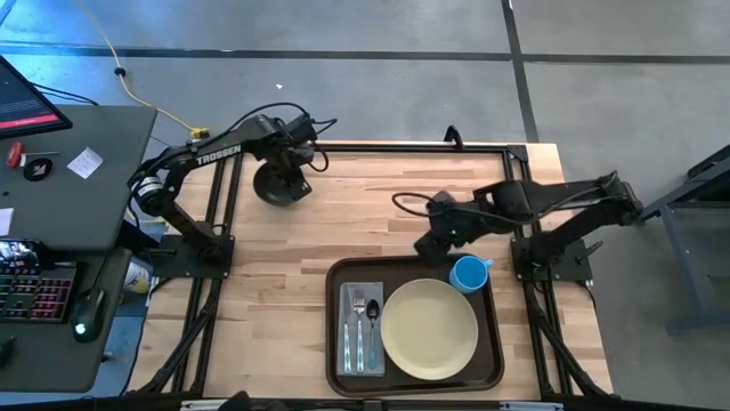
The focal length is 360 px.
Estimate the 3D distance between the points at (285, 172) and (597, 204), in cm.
66.7
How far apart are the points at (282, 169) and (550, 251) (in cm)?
68.2
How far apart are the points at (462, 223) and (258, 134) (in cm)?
44.6
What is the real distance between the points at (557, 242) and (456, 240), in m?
0.312
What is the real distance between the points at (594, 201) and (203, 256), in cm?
87.2
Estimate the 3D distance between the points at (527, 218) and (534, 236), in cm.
37.3
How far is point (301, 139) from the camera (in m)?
0.847
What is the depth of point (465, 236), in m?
0.689
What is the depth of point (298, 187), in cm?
90.3
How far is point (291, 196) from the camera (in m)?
0.900
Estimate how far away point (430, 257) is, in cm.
69.0
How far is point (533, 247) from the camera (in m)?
0.923
